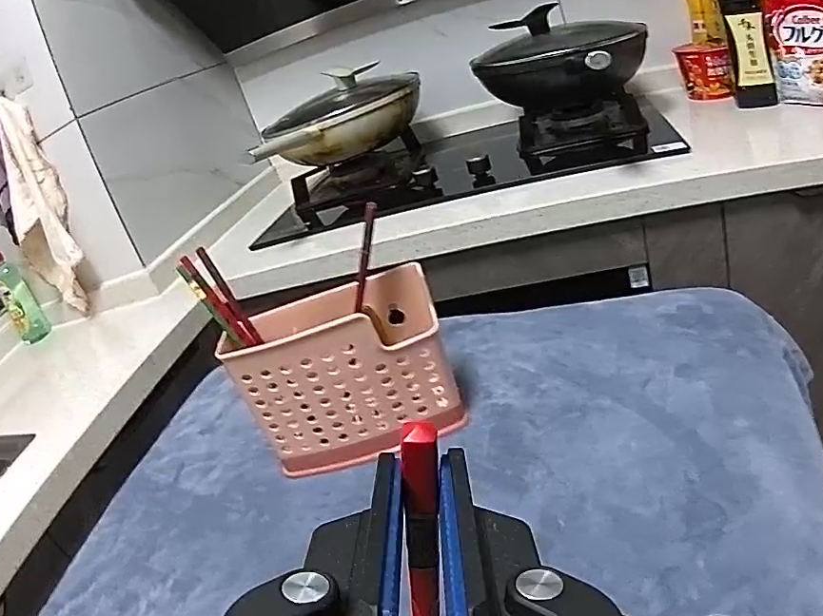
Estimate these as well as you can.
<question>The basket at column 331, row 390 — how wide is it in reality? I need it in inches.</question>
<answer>7.0</answer>
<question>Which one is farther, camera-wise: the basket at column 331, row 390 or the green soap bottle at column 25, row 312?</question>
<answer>green soap bottle</answer>
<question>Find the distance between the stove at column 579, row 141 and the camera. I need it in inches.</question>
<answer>36.6</answer>
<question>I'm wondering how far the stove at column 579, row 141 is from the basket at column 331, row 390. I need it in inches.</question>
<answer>26.0</answer>
